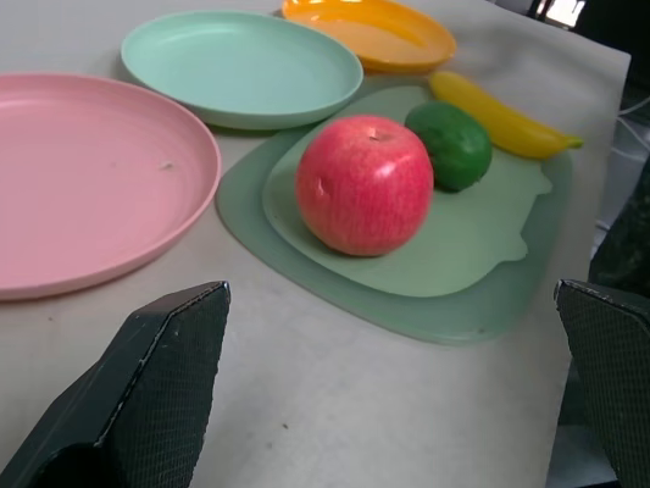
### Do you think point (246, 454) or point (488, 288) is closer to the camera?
Point (246, 454)

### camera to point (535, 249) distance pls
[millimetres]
313 mm

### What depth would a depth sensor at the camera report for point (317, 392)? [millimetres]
216 mm

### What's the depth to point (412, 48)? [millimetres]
538 mm

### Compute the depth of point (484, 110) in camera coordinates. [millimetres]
400 mm

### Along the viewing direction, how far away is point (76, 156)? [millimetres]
301 mm

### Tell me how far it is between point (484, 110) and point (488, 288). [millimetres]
189 mm

